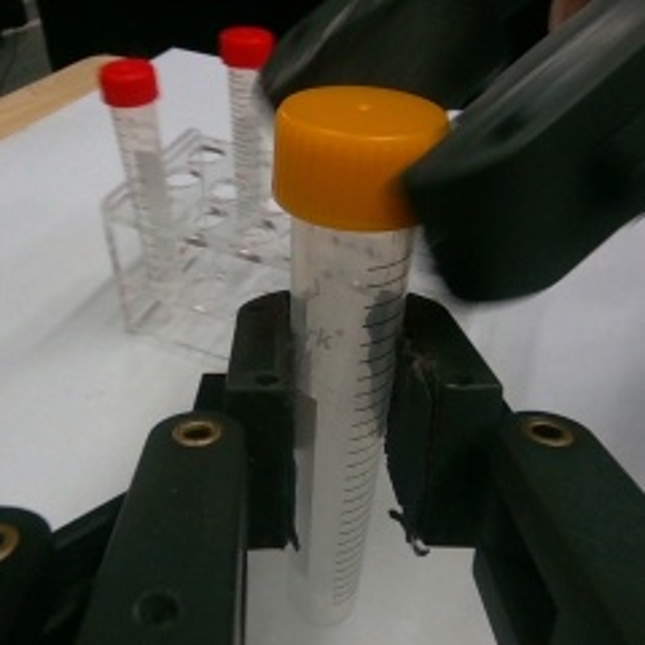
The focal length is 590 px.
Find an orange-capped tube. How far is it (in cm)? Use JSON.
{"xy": [356, 157], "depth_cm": 6.1}
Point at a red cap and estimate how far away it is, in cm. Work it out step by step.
Location: (130, 90)
Endpoints: (100, 83), (154, 83)
Size in the image = 154 − 100 = 54 px
Real size ≈ 1.9 cm
Distance from the camera = focal length × real size ÷ size in the image = 590 × 1.9 ÷ 54 = 20.8 cm
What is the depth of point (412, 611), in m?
0.197
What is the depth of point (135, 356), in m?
0.280
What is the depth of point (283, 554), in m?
0.210
